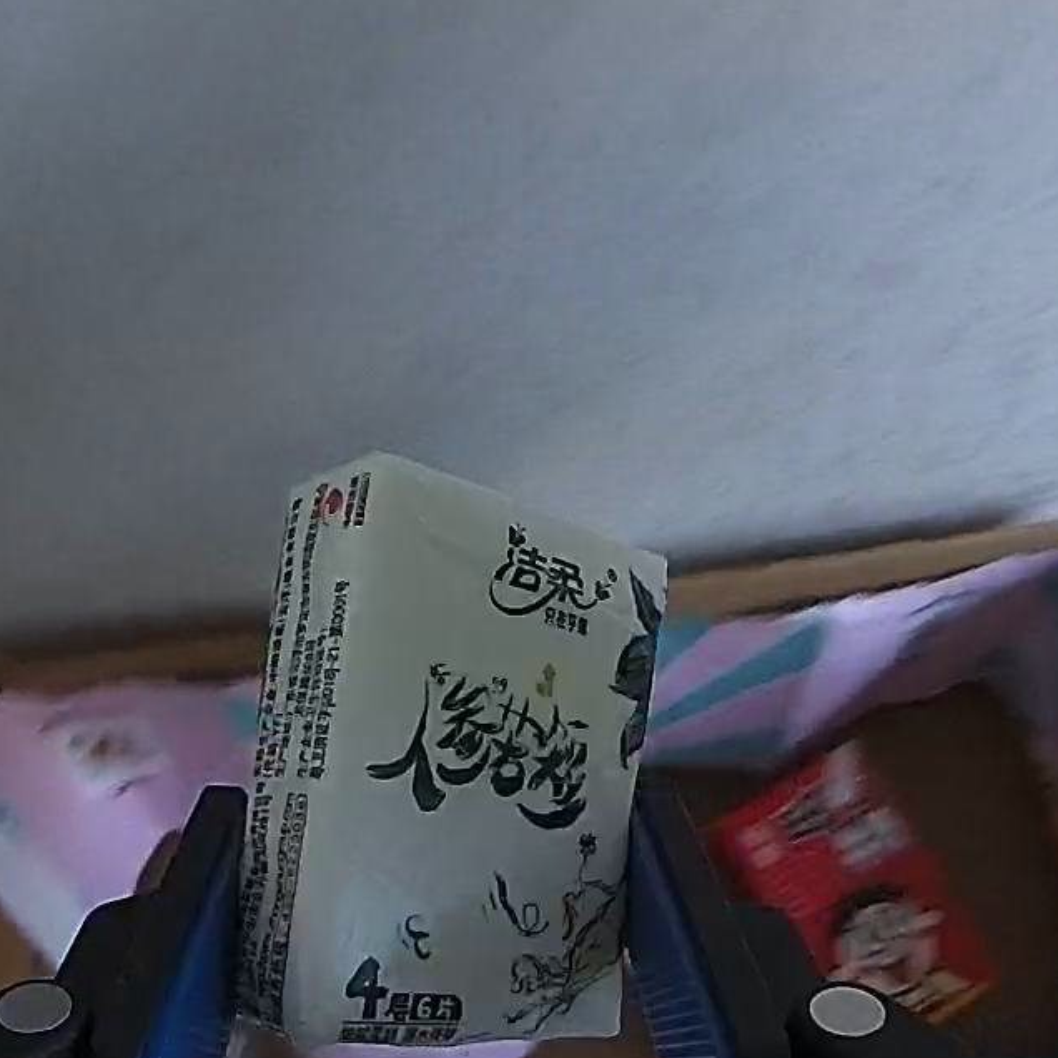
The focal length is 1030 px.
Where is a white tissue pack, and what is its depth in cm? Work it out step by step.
Position in the image: (448, 764)
Endpoints: (419, 1049), (477, 485)
Size in the image = sqrt((477 - 419)**2 + (1049 - 485)**2) = 567 px
Real size ~ 5.7 cm
Depth = focal length * real size / size in the image = 1030 * 5.7 / 567 = 10.4 cm
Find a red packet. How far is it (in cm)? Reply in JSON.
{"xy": [852, 897], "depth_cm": 24.3}
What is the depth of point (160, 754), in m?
0.244
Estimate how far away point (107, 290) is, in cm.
14.3
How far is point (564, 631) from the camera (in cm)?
10.9
